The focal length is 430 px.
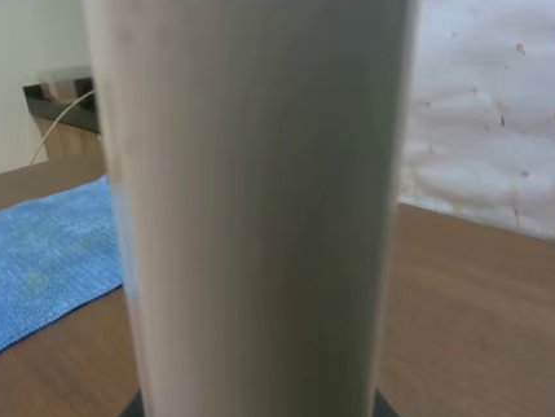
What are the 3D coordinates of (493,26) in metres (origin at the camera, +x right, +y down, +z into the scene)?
(0.199, -0.168, 0.399)

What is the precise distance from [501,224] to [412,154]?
11.8cm

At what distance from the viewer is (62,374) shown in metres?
0.292

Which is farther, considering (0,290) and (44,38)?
(44,38)

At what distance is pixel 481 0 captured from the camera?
1.311 feet

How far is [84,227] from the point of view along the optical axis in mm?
491

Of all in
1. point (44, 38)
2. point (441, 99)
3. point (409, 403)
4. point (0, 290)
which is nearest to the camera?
point (409, 403)

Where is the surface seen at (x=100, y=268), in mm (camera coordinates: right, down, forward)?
(-174, 59, 408)

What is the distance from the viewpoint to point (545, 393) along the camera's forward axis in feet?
0.870

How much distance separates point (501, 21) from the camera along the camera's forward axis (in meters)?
0.394

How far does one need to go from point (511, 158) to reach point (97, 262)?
42.2cm

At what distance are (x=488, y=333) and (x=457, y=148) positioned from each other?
21.1 centimetres

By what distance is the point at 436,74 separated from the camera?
44.6 centimetres

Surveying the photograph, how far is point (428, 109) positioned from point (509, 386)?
289 mm

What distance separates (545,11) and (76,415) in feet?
1.567

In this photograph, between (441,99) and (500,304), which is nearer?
(500,304)

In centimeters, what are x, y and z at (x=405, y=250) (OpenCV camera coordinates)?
(12.4, 4.1, 42.1)

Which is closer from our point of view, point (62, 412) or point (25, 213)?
point (62, 412)

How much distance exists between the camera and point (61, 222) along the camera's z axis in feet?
1.671

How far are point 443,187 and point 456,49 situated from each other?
0.143m

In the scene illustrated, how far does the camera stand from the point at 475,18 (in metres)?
0.407

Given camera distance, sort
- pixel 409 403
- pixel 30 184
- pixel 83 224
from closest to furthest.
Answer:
pixel 409 403 < pixel 83 224 < pixel 30 184

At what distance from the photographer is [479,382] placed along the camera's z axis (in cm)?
27.4
